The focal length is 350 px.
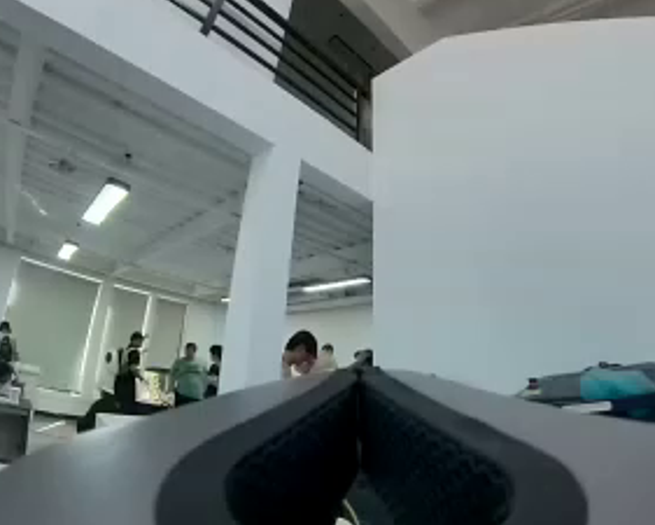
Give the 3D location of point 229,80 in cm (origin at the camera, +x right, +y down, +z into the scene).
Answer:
(-59.5, -104.9, 186.2)

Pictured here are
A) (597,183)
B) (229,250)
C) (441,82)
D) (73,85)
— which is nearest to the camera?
(597,183)

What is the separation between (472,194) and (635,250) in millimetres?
1021

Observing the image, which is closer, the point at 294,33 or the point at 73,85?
the point at 73,85

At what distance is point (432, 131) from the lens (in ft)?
8.08

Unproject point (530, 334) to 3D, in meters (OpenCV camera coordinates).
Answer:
(1.057, 0.413, 1.710)

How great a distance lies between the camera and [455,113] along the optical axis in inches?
92.15

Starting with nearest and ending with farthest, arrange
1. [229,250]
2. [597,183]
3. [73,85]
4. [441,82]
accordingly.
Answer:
[597,183] → [73,85] → [441,82] → [229,250]

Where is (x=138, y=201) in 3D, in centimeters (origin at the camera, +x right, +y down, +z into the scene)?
(-201.9, -59.2, 351.0)

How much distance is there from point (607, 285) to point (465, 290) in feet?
2.60

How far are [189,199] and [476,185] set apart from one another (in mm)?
2688

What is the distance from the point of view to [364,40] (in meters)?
5.01

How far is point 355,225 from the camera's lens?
12.656 ft

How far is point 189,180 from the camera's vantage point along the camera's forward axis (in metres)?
3.04

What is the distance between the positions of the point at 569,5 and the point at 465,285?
18.832 ft

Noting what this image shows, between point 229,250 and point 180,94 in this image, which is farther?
point 229,250

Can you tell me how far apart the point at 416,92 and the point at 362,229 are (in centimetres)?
171.7

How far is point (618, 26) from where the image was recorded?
1.52 meters

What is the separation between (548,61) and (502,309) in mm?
1696

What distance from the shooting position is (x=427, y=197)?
7.748ft

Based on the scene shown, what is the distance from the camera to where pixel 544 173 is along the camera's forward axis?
180.6cm

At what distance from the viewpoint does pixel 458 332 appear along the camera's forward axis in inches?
78.91

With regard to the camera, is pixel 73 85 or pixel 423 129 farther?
pixel 423 129
